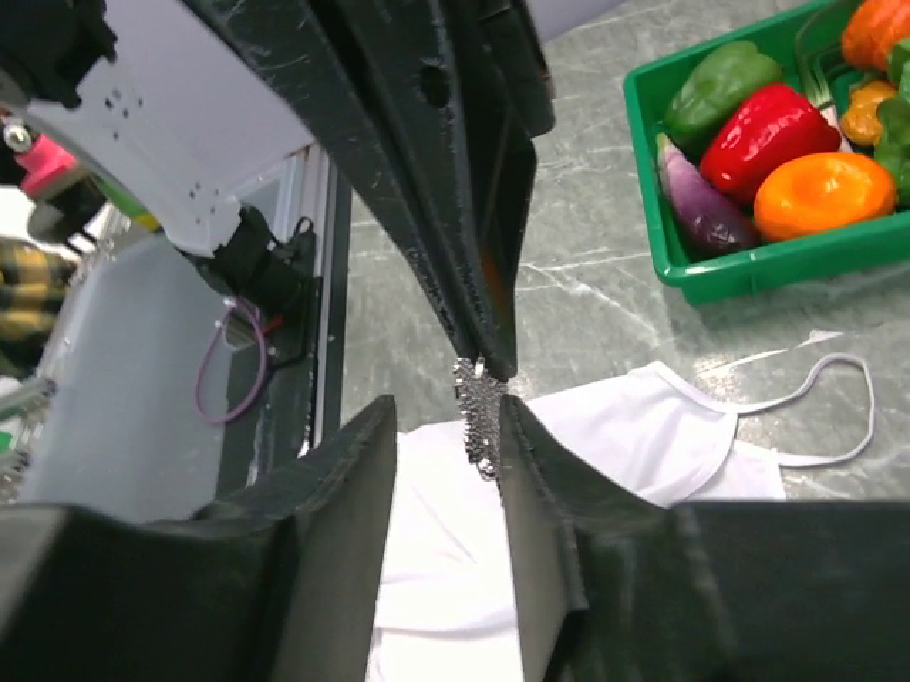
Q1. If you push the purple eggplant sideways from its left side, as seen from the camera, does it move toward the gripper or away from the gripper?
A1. away from the gripper

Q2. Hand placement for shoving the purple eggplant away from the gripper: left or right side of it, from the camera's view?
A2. left

